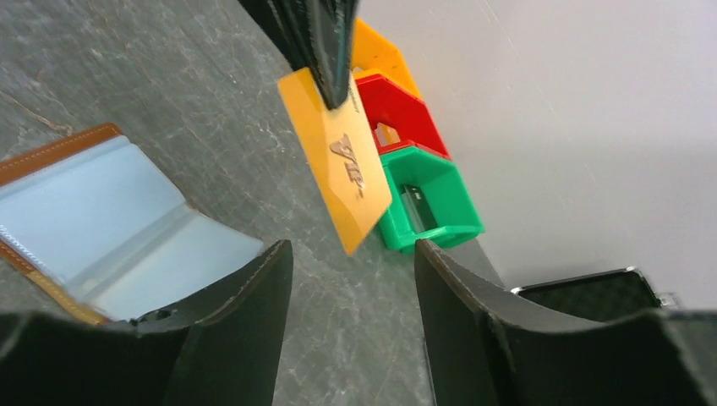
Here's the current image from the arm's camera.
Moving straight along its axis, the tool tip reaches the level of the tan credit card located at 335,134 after 5.1 centimeters.
